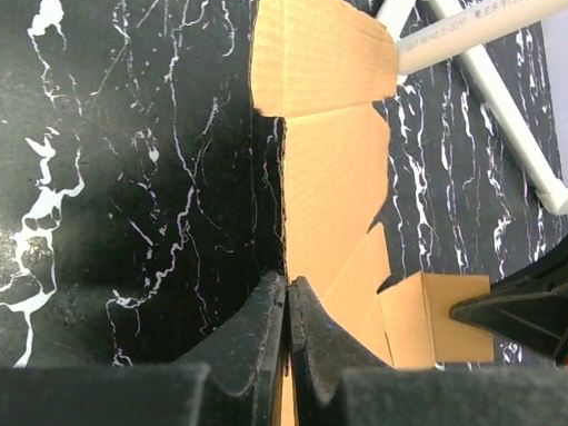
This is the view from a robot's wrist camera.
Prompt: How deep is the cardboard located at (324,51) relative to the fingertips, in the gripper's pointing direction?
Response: 9cm

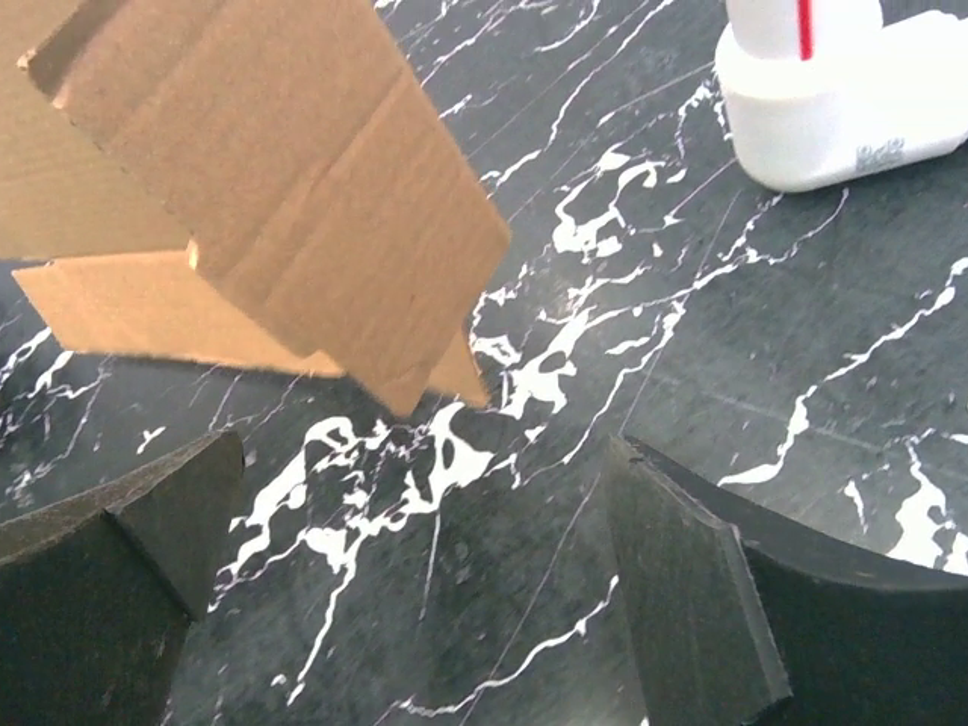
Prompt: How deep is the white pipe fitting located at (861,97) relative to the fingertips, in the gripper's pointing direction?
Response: 6cm

